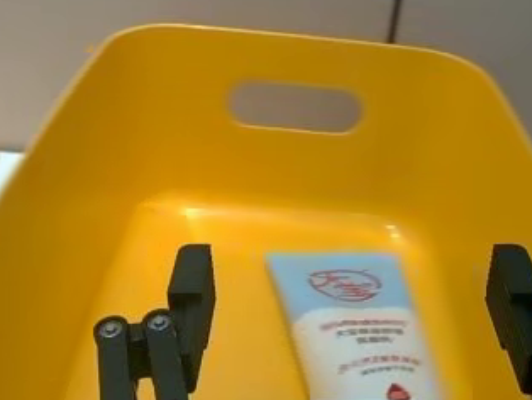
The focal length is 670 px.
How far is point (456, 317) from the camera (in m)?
0.338
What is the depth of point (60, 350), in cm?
28.6
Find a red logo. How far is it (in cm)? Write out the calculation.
Pixel: (341, 285)
Endpoints: (312, 286), (380, 286)
Size in the image = 380 - 312 = 68 px
Real size ≈ 3.6 cm
Distance from the camera = focal length * real size / size in the image = 670 * 3.6 / 68 = 35.5 cm
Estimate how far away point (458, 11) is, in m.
0.397
